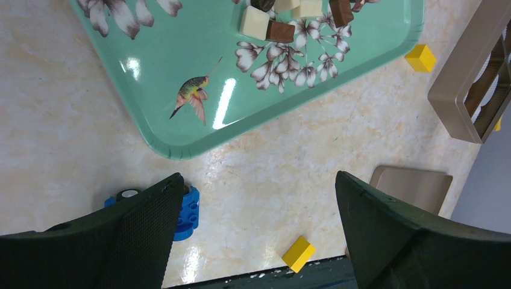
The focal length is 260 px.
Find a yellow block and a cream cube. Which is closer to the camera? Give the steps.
Yellow block: pixel (299, 254), depth ~ 42.0 cm
Cream cube: pixel (256, 18), depth ~ 26.5 cm
Comparison: 26.5 < 42.0
Closer to the camera: cream cube
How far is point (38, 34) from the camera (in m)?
0.202
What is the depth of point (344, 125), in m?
0.413
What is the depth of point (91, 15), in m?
0.210
